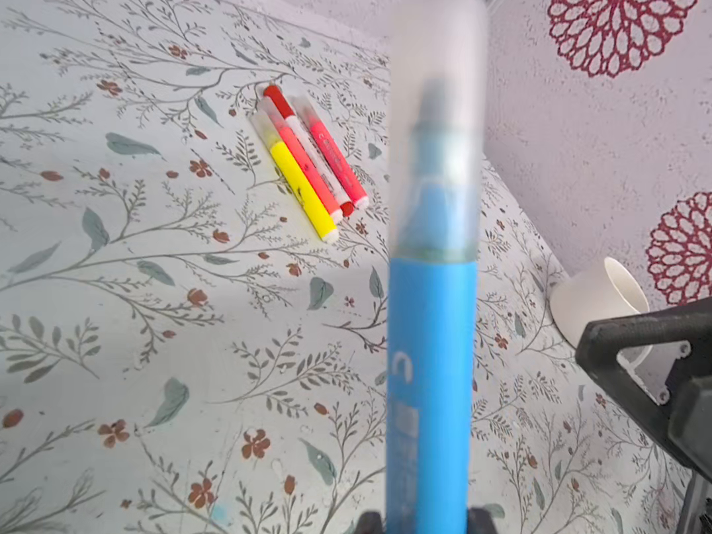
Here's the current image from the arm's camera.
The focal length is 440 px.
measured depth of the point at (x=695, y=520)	44.8 cm
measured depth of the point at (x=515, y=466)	35.6 cm
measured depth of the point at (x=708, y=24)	52.5 cm
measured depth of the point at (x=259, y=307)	32.0 cm
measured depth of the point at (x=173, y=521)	22.6 cm
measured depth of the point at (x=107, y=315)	26.8 cm
